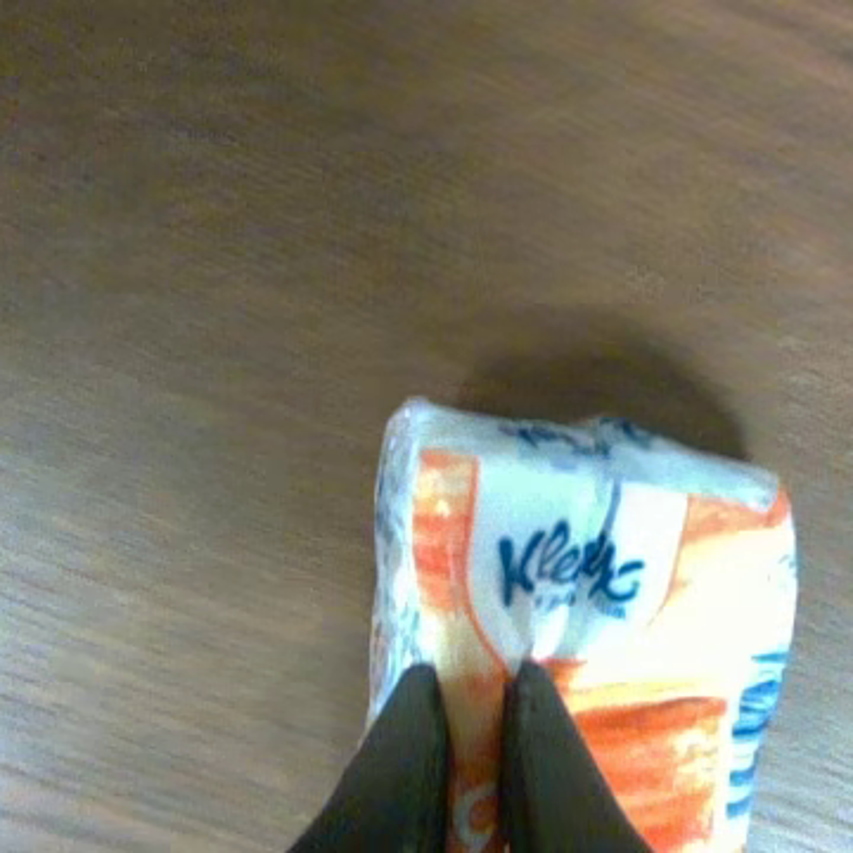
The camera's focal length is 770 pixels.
You point straight at the soft orange-and-white tissue pack after moving 0.5 in right and 0.9 in up.
Along the camera's viewing axis, the soft orange-and-white tissue pack is 3.4 in out.
